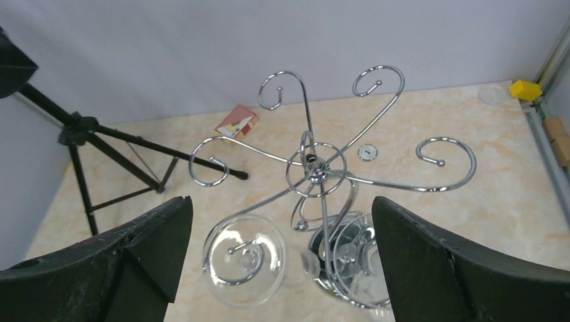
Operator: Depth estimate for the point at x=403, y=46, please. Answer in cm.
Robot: 60.6 centimetres
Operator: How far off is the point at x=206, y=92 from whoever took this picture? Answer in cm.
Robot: 77.4 centimetres
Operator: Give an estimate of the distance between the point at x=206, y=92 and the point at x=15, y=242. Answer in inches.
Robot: 23.8 inches
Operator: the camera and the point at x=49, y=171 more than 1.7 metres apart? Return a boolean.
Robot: false
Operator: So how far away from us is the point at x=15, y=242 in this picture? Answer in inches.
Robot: 30.8 inches
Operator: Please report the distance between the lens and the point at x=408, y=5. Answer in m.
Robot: 0.534 metres
